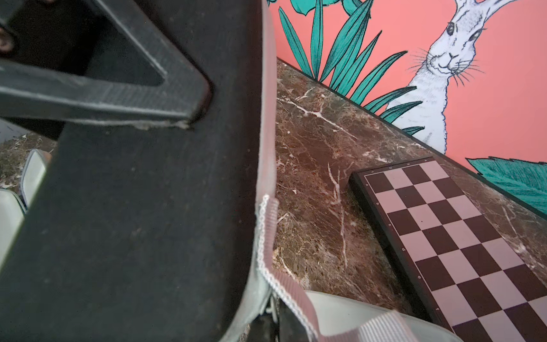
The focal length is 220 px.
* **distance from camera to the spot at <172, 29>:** 3.3 inches
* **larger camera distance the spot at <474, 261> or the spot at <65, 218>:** The spot at <474, 261>
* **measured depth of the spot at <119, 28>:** 2.8 inches
